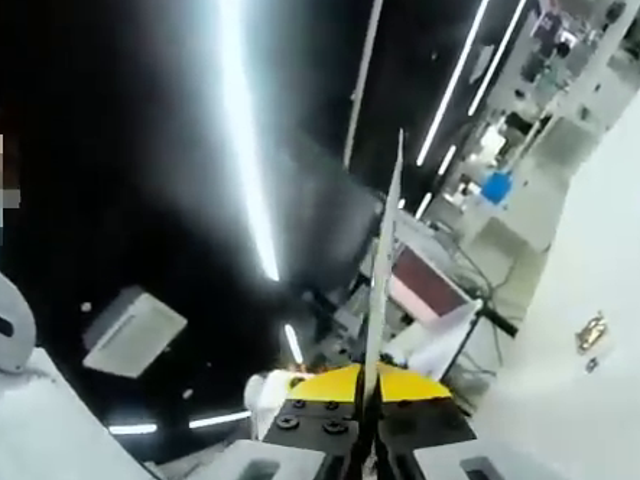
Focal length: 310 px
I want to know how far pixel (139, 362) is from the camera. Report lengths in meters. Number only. 2.629
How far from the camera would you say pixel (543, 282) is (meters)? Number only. 0.638
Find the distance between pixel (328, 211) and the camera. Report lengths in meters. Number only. 0.767
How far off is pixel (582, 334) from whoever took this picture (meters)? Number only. 0.344
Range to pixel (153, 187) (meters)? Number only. 2.041
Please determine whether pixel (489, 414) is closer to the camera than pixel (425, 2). yes
